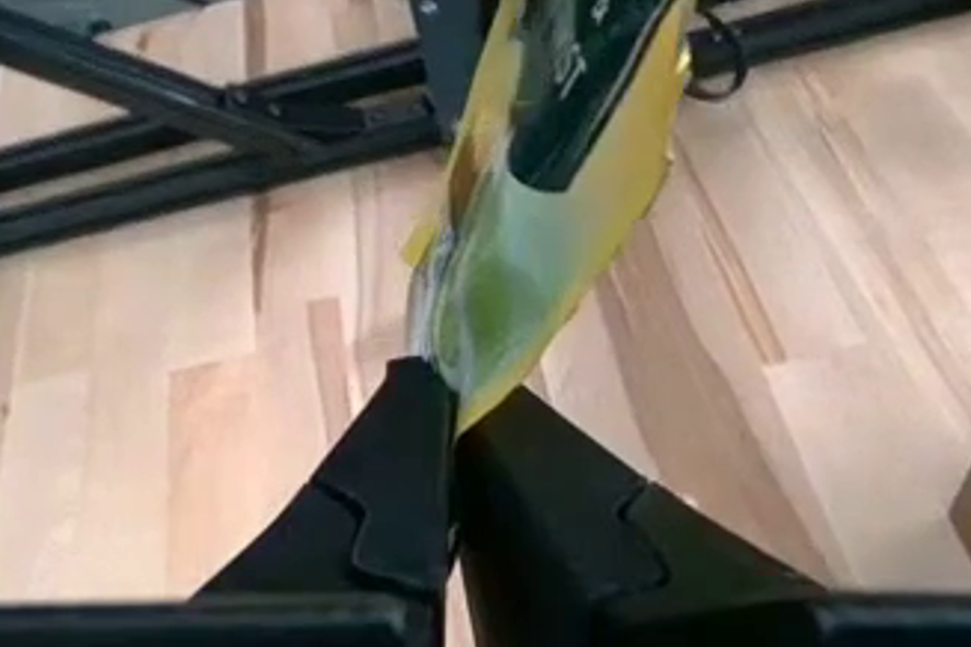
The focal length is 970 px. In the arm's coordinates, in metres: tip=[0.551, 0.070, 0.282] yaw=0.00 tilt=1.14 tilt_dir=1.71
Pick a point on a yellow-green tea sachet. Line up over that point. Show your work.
Yellow-green tea sachet: at (568, 51)
Where the gripper would land: (457, 396)
Offset right in the image ≈ 0.019 m
Offset up in the image ≈ 0.020 m
Image right, in the arm's axes = (cos(yaw), sin(yaw)) = (cos(0.00), sin(0.00)) = (1.000, 0.000)
Image up, in the arm's axes = (-sin(yaw), cos(yaw)) = (0.000, 1.000)
Move = offset right · image right + offset up · image up = 0.019 · (1.000, 0.000) + 0.020 · (0.000, 1.000) = (0.019, 0.020) m
Target = tip + move = (0.551, 0.070) + (0.019, 0.020) = (0.570, 0.090) m
Distance to move = √(0.019² + 0.020²) = 0.028 m
Lined up before the move (within 0.02 m)? 0.028 ≥ 0.02, so no
